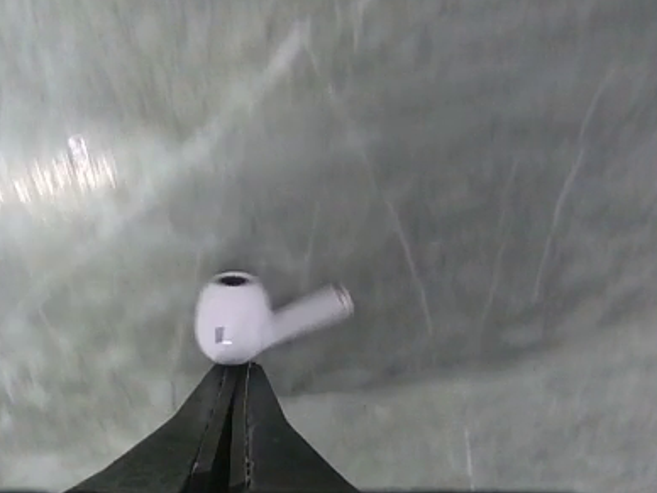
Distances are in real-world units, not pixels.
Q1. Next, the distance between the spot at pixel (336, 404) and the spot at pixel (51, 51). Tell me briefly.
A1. Estimated: 0.096 m.

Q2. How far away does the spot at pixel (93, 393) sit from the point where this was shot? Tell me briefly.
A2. 0.146 m or so.

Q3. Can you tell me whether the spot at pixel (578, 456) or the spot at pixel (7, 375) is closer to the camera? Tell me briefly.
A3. Looks like the spot at pixel (7, 375).

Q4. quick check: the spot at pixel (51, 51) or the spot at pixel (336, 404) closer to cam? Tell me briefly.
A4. Closer: the spot at pixel (51, 51)

